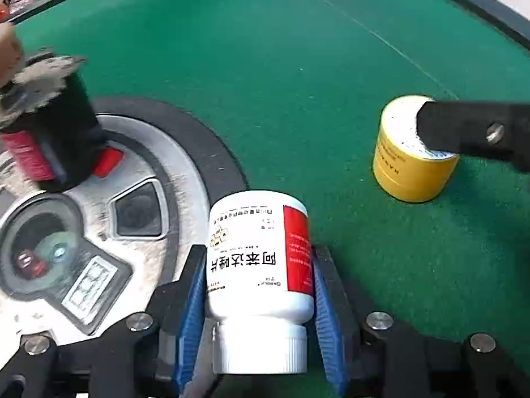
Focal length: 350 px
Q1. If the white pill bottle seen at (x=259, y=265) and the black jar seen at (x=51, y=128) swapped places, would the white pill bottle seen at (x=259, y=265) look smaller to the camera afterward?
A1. yes

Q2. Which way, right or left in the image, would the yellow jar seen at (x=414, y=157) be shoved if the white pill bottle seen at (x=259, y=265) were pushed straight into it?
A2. right

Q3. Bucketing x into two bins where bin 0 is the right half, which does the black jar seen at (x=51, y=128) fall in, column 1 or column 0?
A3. column 1

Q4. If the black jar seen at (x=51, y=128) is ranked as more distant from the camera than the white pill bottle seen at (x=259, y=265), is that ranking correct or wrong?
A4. correct

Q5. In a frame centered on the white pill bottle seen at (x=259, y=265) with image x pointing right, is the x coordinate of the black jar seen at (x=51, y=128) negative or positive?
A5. negative

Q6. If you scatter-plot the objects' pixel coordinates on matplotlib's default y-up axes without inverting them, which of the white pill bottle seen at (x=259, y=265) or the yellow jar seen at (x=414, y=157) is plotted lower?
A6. the yellow jar

